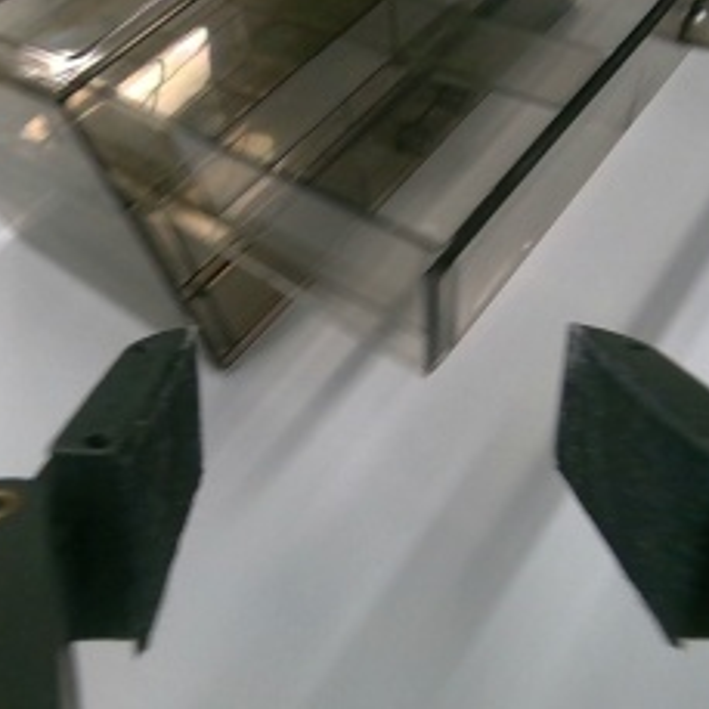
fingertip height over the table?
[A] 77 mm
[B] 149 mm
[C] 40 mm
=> [A] 77 mm
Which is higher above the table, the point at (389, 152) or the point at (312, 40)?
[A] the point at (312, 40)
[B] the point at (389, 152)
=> [A] the point at (312, 40)
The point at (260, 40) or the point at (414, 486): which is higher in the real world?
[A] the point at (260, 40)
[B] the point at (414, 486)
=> [A] the point at (260, 40)
